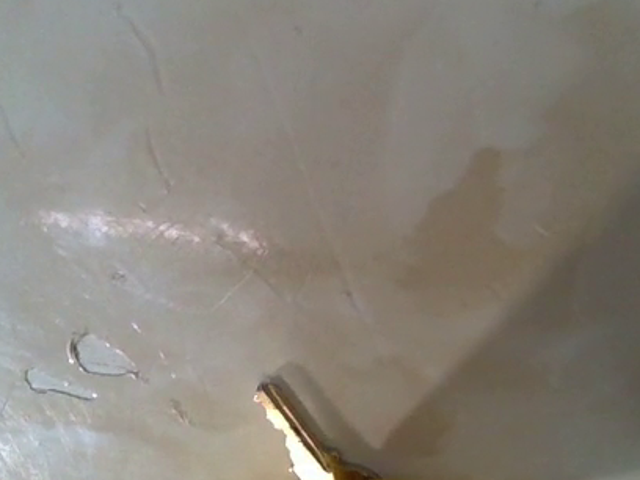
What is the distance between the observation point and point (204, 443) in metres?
0.09

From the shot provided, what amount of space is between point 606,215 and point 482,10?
2.6 cm

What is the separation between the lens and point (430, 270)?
0.07 meters

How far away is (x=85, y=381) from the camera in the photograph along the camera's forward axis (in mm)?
90

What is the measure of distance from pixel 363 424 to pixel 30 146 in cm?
5.5

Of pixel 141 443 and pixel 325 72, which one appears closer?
pixel 325 72

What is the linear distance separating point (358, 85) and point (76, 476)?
77mm

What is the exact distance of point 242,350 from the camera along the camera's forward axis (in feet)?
0.27

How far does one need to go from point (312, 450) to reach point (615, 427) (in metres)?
0.04

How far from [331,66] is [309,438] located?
51 mm

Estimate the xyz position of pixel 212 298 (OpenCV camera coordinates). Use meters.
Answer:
(-0.014, 0.008, 0.080)

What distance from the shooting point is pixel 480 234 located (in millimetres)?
69

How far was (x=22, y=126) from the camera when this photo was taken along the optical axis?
7.5 centimetres

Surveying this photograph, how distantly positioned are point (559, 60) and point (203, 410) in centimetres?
6.5

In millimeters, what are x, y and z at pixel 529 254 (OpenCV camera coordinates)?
(24, 2, 69)

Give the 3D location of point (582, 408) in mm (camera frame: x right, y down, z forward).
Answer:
(34, 22, 76)

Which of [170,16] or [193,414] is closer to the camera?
[170,16]

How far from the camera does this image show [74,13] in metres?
0.07

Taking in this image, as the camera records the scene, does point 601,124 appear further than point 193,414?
No

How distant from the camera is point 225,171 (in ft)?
0.24

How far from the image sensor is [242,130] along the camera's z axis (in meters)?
0.07
